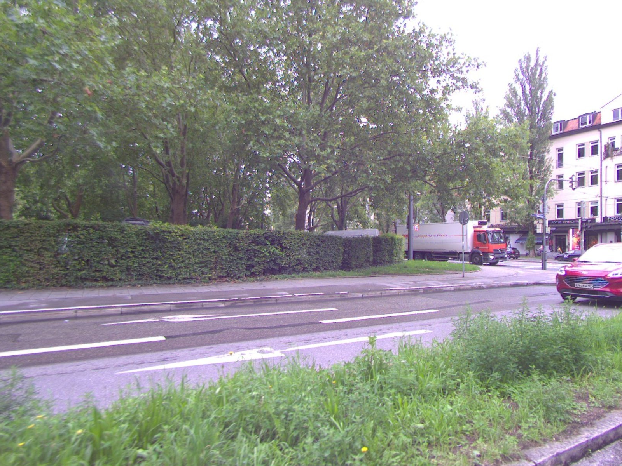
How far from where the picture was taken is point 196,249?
1281cm

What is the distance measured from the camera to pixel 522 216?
54476 mm

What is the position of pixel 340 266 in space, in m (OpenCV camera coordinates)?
(1.46, 1.60, 18.88)

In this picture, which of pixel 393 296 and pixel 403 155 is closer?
pixel 393 296

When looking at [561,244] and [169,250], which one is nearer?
[169,250]

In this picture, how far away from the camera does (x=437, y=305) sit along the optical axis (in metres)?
9.01

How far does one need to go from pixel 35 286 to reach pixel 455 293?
38.9 feet

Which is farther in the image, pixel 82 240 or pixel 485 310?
pixel 82 240

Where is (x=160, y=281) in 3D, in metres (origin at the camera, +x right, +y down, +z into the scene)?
(-4.73, 1.48, 12.21)

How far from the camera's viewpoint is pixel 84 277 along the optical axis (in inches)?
442

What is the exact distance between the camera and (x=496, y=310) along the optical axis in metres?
8.44

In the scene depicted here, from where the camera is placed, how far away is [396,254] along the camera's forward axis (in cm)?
2492

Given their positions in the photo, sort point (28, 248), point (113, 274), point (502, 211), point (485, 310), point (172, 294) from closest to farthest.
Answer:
1. point (485, 310)
2. point (172, 294)
3. point (28, 248)
4. point (113, 274)
5. point (502, 211)

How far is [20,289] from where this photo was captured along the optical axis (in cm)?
1013

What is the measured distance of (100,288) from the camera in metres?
10.7

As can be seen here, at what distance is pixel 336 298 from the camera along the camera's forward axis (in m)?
10.6

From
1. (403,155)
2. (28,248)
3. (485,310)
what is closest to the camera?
(485,310)

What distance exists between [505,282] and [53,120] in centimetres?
1633

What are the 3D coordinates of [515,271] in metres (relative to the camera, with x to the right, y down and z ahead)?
(10.30, 1.86, 18.86)

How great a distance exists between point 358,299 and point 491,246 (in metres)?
24.7

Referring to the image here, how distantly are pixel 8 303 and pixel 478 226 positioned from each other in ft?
101

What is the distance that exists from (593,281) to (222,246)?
11.1 metres

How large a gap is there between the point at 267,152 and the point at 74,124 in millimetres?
5769
